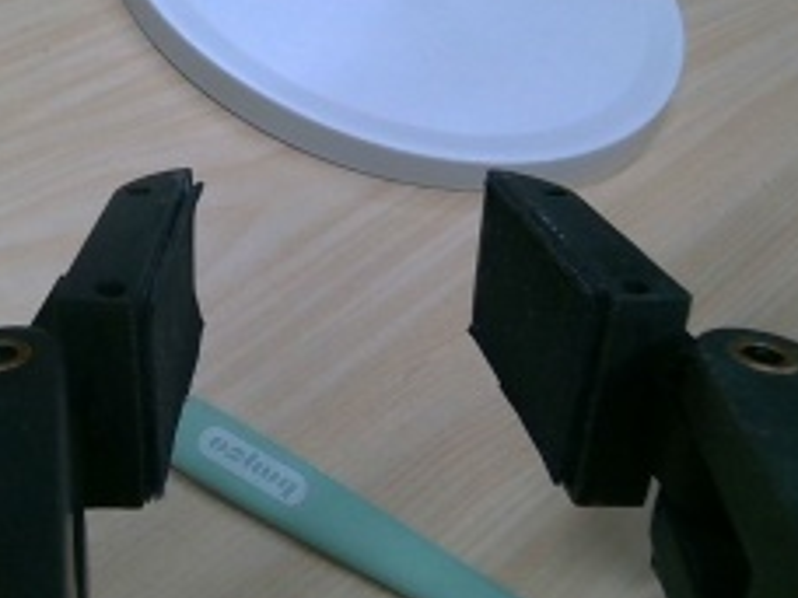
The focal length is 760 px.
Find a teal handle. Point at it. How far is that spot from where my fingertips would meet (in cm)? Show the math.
Where the fingertips would meet: at (358, 248), depth ≈ 11.2 cm
Teal handle: at (236, 463), depth ≈ 15.7 cm
Ahead = object depth - fingertip depth = 15.7 - 11.2 = 4.5 cm
Right of the fingertips ≈ -2.1 cm
Down from the fingertips ≈ 4.5 cm
Distance = sqrt(ahead^2 + right^2 + down^2) = sqrt(4.5^2 + (-2.1)^2 + 4.5^2) = 6.7 cm
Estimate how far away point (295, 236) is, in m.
0.20
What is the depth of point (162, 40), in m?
0.23
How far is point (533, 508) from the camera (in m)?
0.17
